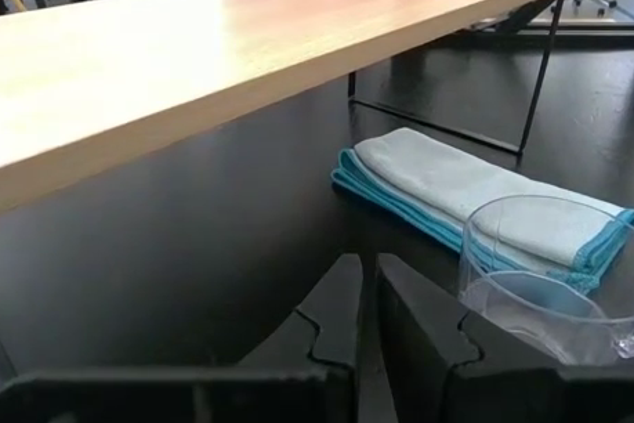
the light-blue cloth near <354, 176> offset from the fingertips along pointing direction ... 0.25 meters
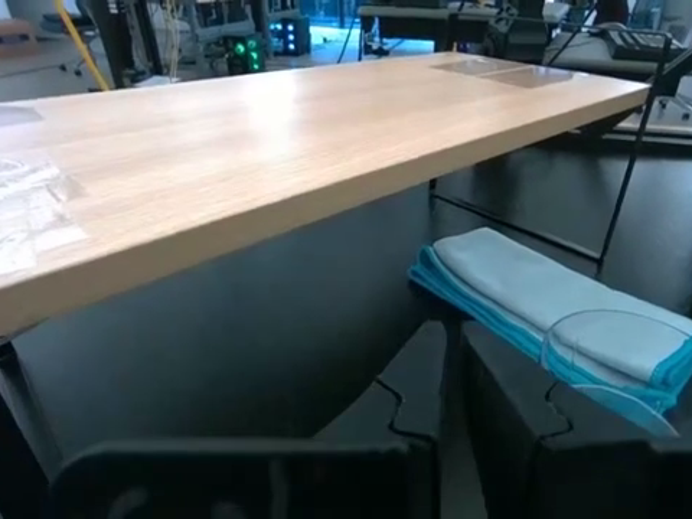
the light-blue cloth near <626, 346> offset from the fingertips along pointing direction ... 0.15 meters
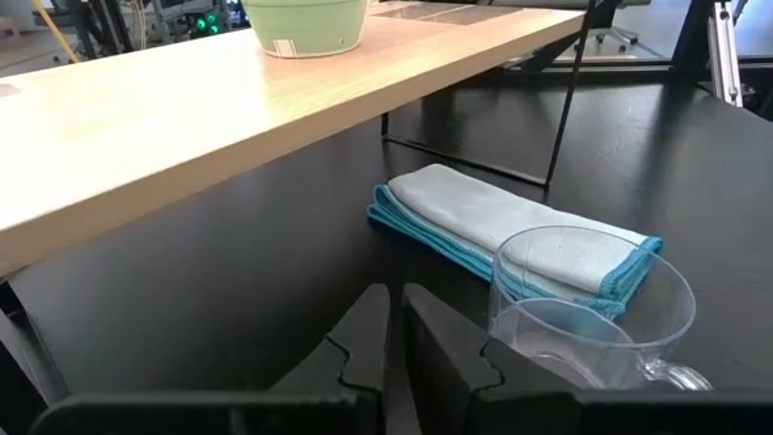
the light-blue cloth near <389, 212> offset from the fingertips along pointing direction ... 0.24 meters
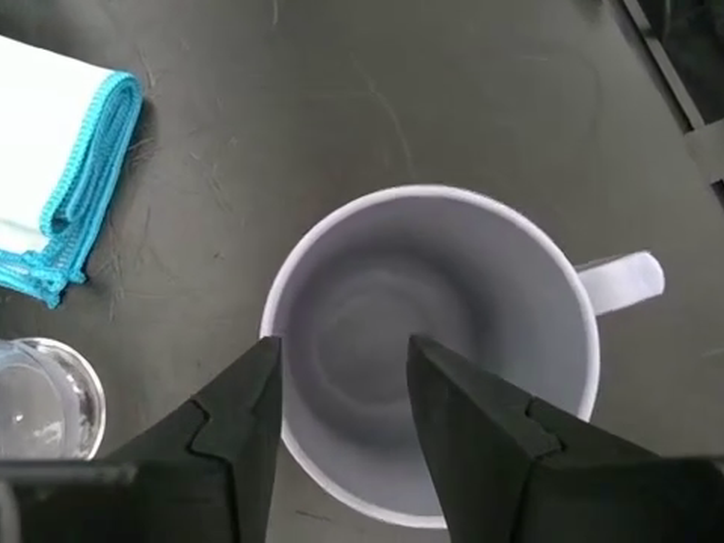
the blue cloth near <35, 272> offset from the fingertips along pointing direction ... 0.09 meters
